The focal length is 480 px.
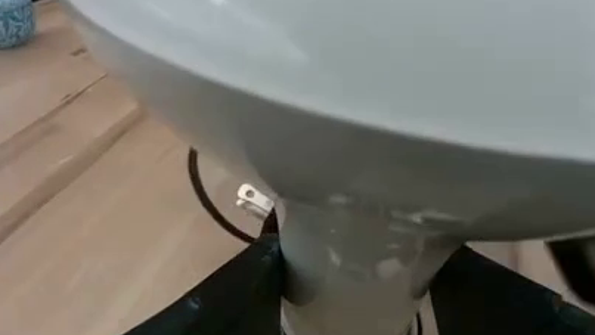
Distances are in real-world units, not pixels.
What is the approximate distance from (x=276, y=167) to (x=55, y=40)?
1.260ft

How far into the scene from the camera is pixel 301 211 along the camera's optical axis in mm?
76

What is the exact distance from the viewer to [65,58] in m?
0.359

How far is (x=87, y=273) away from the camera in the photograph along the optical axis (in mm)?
206

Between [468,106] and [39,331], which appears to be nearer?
[468,106]

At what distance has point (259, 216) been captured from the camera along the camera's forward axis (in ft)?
0.811

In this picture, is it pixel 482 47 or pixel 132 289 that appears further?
pixel 132 289

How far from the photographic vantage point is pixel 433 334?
17.3cm

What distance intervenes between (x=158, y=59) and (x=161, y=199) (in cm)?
20.2

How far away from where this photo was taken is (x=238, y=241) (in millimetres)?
232

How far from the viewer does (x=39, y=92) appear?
317 mm

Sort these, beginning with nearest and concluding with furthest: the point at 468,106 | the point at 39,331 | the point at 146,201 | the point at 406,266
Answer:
the point at 468,106 < the point at 406,266 < the point at 39,331 < the point at 146,201

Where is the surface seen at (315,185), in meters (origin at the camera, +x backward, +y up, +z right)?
(-0.060, -0.002, 0.002)

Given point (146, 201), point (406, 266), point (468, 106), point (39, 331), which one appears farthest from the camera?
point (146, 201)

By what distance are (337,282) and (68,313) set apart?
0.149 metres

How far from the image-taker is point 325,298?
88 millimetres

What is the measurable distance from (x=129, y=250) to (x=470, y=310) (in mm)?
175

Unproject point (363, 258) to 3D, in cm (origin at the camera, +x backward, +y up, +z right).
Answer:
(-7.8, -1.5, 1.1)

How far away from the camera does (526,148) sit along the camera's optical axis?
0.051 m

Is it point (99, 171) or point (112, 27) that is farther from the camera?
point (99, 171)

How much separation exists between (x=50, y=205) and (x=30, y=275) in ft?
0.143

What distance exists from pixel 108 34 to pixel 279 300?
0.060m

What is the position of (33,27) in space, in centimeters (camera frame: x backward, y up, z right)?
(-36.9, 10.8, -20.4)
